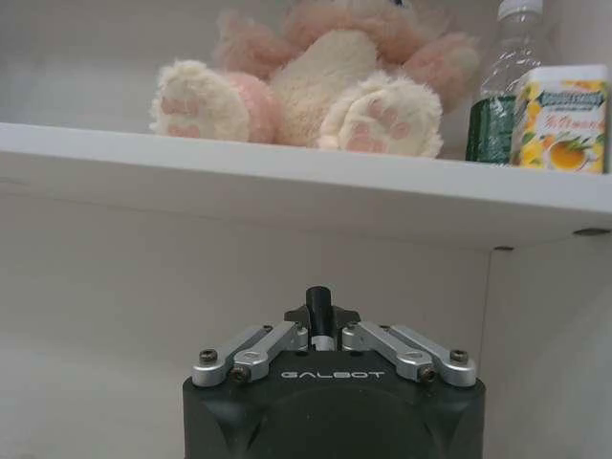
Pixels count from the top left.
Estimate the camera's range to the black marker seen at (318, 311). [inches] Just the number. 8.4
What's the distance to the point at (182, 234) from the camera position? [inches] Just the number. 18.1
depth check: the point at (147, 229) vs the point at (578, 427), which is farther point at (147, 229)
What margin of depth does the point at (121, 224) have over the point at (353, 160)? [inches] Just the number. 11.2
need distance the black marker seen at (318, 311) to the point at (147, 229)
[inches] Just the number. 12.9
